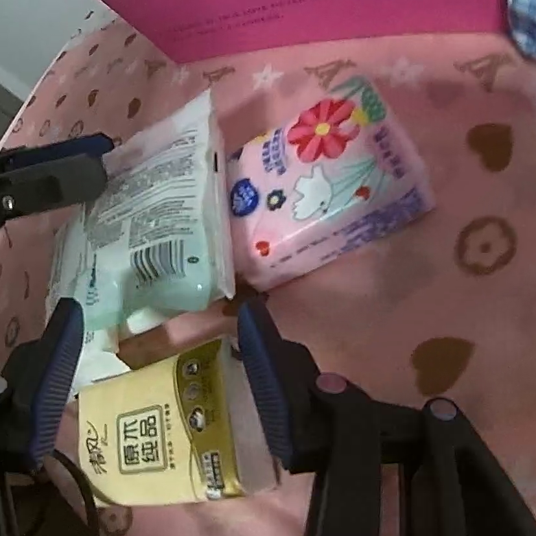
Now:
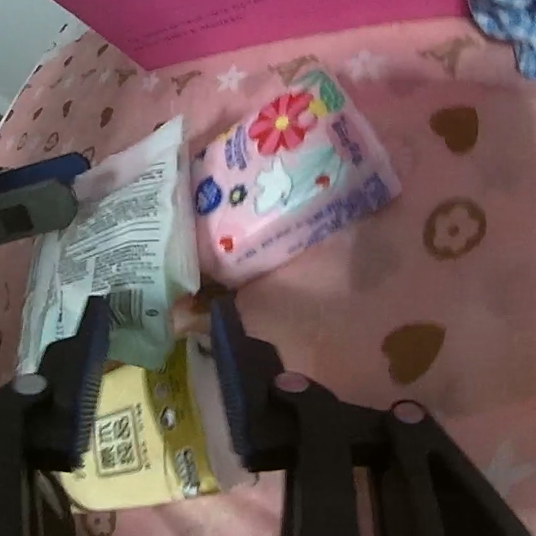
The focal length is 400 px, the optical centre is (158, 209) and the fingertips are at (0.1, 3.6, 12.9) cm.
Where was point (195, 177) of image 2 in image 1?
[230, 177]
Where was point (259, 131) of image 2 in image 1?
[299, 137]
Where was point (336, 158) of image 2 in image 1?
[377, 170]
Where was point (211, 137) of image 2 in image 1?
[247, 137]
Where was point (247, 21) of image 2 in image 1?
[285, 20]
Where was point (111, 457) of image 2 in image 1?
[135, 455]
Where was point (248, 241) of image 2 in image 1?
[284, 246]
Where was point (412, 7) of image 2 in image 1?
[454, 20]
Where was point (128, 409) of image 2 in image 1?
[155, 408]
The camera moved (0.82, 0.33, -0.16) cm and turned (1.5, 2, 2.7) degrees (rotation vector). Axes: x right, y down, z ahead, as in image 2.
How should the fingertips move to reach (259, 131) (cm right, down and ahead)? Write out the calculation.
In image 1: (299, 137)
Lens distortion: too large to triangulate
Estimated depth ~ 13.8 cm
Right of the camera ~ 3.6 cm
Down from the camera ~ -2.8 cm
Offset = (right, down, depth) - fingertips = (3.6, -2.8, 13.8) - (0.1, 3.6, 12.9) = (3.5, -6.4, 0.9) cm
Between the fingers? no
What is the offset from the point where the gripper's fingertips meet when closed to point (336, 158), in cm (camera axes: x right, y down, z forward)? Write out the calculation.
In image 1: (377, 170)
Lens distortion: too large to triangulate
Estimated depth ~ 11.0 cm
Right of the camera ~ 5.3 cm
Down from the camera ~ -1.5 cm
Offset = (right, down, depth) - fingertips = (5.3, -1.5, 11.0) - (0.1, 3.6, 12.9) = (5.2, -5.1, -1.9) cm
Between the fingers? no
